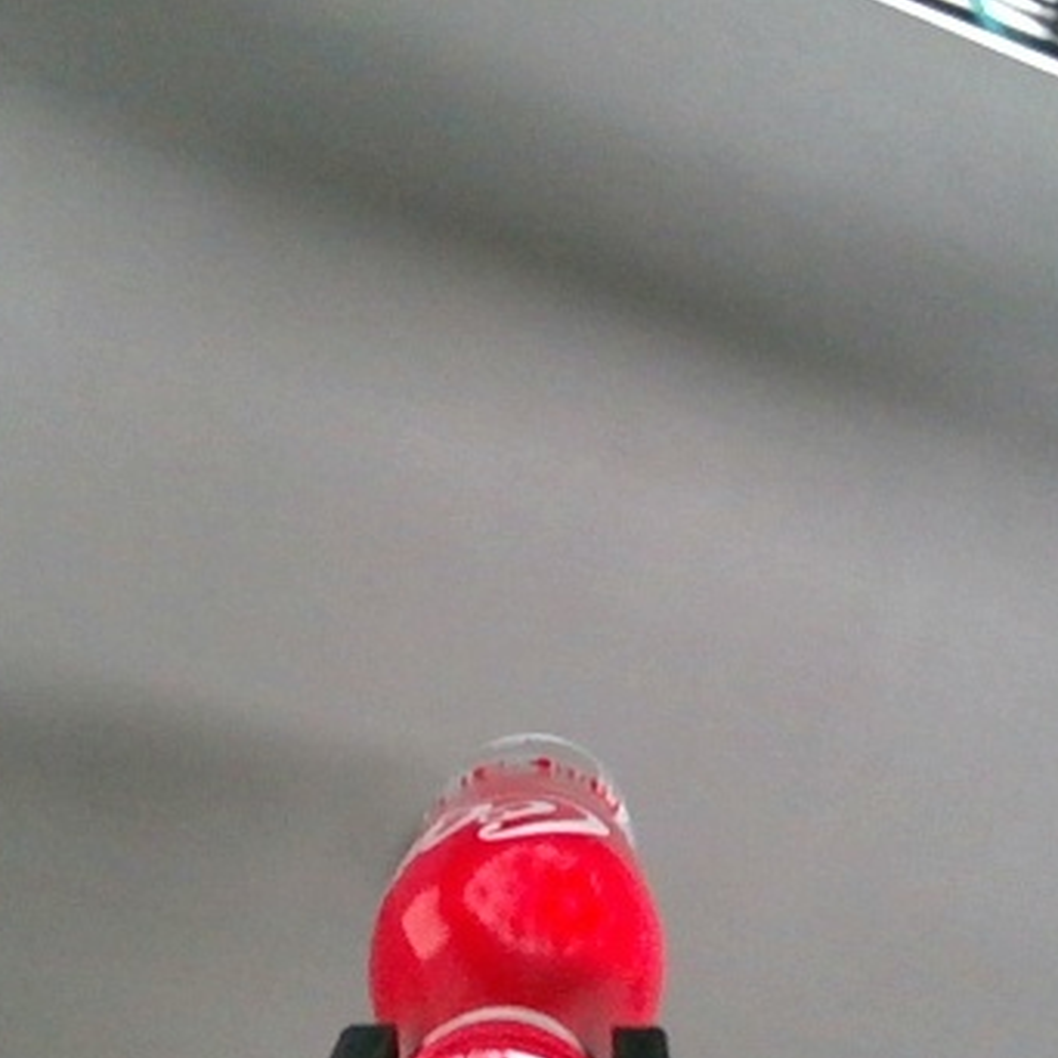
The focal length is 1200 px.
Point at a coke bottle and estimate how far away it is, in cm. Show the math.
Position in the image: (518, 948)
Endpoints: (378, 1019), (654, 1019)
Apparent size = 654 - 378 = 276 px
Actual size ≈ 4.2 cm
Distance from the camera = focal length · actual size / apparent size = 1200 · 4.2 / 276 = 18.3 cm
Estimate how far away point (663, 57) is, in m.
0.62
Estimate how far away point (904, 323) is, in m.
0.65
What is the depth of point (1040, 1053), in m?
0.74
